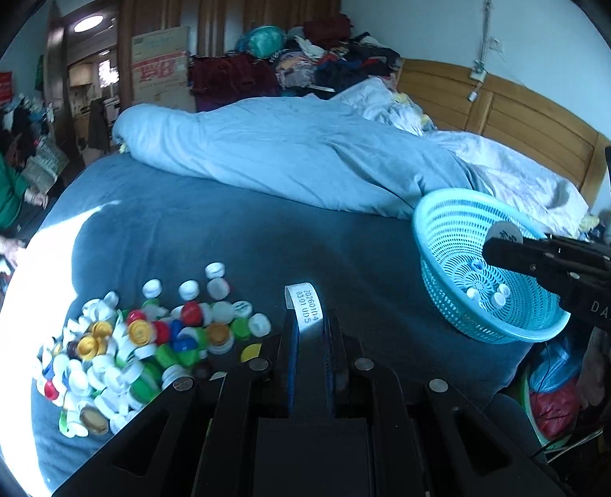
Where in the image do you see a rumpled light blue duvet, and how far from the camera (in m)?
(307, 157), 0.668 m

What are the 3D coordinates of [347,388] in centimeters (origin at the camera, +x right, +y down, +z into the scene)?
(1.3, 4.3, 6.6)

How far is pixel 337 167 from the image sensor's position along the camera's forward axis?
0.63 meters

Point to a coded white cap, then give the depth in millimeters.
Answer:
(306, 309), 116 millimeters

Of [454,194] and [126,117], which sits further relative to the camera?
[126,117]

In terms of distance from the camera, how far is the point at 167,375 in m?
0.20

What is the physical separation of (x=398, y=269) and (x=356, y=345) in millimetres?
374

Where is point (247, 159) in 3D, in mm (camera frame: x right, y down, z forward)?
(-167, -260, 666)

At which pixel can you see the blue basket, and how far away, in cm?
(439, 225), 44.8 cm

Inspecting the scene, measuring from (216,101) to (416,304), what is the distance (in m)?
1.53

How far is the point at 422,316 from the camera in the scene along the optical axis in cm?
34.9

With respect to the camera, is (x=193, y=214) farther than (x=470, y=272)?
Yes

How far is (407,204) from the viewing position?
53.0 cm

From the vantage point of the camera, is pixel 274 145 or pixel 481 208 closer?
pixel 481 208

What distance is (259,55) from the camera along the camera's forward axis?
4.350 feet

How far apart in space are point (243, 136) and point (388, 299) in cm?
73.0

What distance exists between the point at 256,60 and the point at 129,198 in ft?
4.56

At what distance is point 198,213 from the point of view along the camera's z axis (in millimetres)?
531

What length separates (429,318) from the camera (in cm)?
34.6

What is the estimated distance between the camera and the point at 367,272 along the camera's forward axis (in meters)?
0.42

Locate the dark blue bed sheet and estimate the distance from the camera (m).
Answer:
(267, 245), 0.461 m
